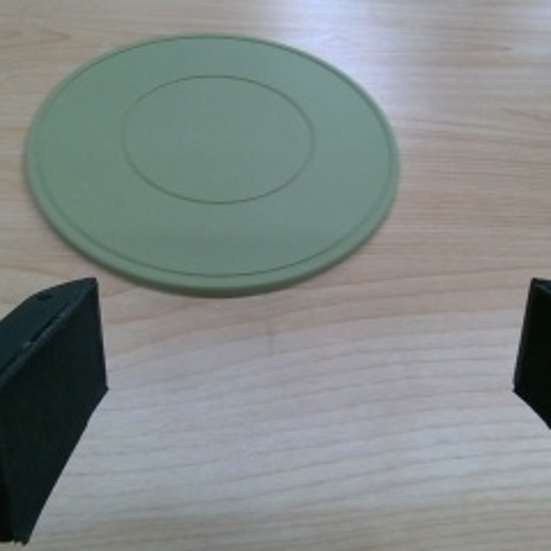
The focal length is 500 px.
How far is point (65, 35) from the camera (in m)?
0.257
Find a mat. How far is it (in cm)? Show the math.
Position in the image: (210, 154)
Edges: (28, 165), (398, 165)
Size in the image = 398 - 28 = 370 px
True size ≈ 15.4 cm
Distance from the camera = focal length × true size / size in the image = 500 × 15.4 / 370 = 20.8 cm
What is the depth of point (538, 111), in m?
0.254
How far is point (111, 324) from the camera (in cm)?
16.8
